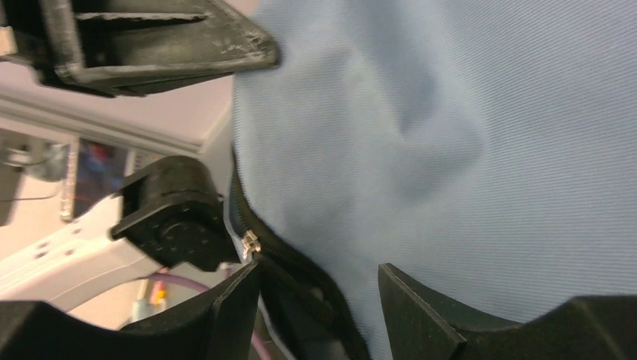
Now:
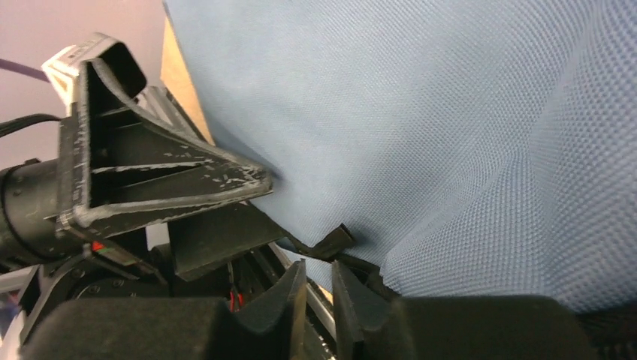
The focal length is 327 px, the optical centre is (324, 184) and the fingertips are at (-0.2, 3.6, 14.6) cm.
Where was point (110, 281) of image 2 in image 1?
[196, 225]
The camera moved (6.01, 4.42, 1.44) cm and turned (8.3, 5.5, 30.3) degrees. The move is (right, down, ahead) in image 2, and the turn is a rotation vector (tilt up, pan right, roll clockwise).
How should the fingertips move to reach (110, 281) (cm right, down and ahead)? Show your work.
Match in image 1: (196, 225)
Lens distortion: small
With the camera's turn undone = (196, 225) rotated by (-8.3, -5.5, -30.3) degrees = (208, 348)
Parallax in x = 208 - 110 = 98 px
Pixels from centre = 208 - 324 = -116 px
Depth = (focal length · move right - pixels from centre · move ahead) / parallax = (327 · 6.01 - (-116) · 1.44) / 98 = (1965.27 - (-167.04)) / 98 = 2132.31 / 98 = 21.8 cm
Right of the camera ≈ -14.5 cm
Down from the camera ≈ 6.6 cm
From the fingertips = (right, down, depth) - fingertips = (-14.5, 6.6, 21.8) - (-0.2, 3.6, 14.6) = (-14.3, 3.0, 7.2) cm
Is that point where the fingertips would close? no
